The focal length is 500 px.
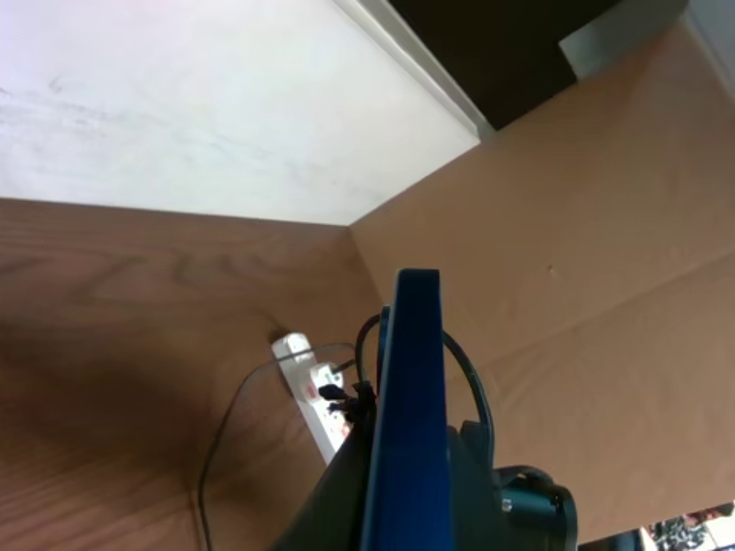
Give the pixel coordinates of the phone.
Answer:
(409, 404)

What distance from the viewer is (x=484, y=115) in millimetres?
1004

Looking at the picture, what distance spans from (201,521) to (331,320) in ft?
1.441

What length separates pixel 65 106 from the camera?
423 millimetres

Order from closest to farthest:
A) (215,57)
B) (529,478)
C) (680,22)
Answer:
(529,478)
(215,57)
(680,22)

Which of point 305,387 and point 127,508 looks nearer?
point 127,508

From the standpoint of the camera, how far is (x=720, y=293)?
0.810 m

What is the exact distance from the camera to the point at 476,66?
82.3 cm

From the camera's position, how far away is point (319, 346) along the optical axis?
0.835 m

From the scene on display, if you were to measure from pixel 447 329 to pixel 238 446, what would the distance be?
567 mm

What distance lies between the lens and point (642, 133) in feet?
2.795

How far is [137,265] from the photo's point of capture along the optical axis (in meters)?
0.599

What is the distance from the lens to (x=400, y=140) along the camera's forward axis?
0.802 m

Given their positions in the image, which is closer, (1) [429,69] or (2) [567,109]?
(1) [429,69]

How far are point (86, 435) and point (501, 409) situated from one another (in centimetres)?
76.6

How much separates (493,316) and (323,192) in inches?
16.67

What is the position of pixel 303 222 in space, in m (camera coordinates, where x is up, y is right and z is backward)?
(0.104, -0.122, -0.992)

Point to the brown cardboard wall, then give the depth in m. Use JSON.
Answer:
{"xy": [636, 260], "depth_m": 0.871}

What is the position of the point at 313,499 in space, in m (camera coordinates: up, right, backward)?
(-0.030, -0.007, -0.067)
